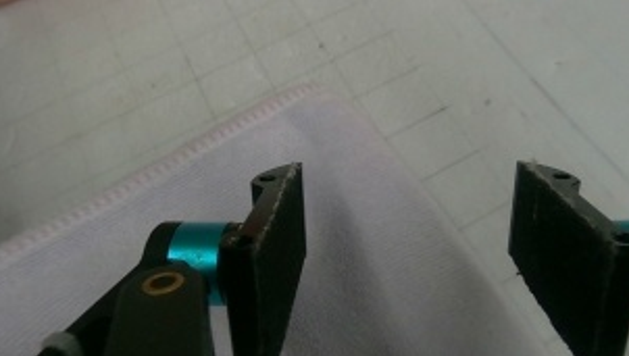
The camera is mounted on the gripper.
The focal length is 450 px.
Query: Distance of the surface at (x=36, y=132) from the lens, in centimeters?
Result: 17.9 cm
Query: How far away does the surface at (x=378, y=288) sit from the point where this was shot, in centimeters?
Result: 13.1 cm
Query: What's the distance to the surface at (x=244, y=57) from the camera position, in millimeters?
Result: 176 mm
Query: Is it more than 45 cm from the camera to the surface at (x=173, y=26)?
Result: Nope
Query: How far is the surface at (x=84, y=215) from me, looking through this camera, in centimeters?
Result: 14.6 cm
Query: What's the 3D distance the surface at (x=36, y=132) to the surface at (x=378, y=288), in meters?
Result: 0.139 m
